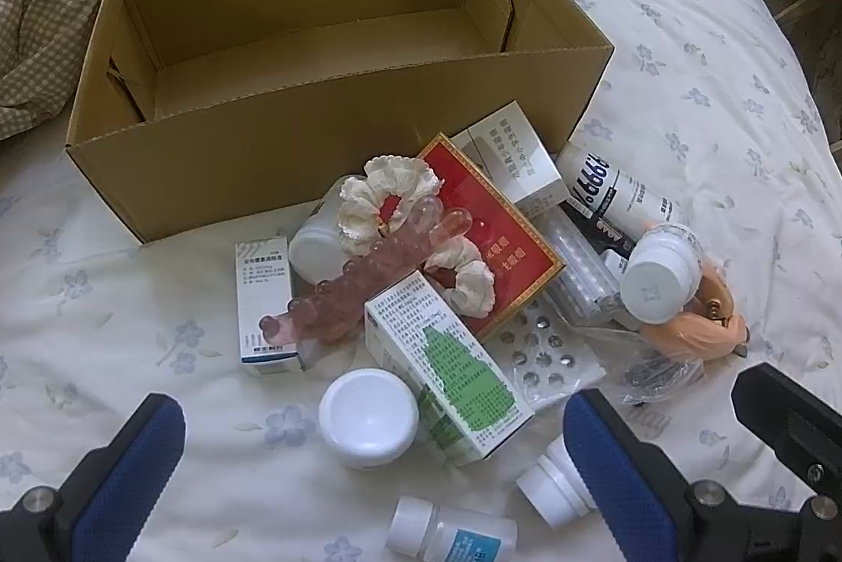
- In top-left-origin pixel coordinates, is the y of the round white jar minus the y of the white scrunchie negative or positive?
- positive
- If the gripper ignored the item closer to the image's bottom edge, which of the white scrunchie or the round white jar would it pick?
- the white scrunchie
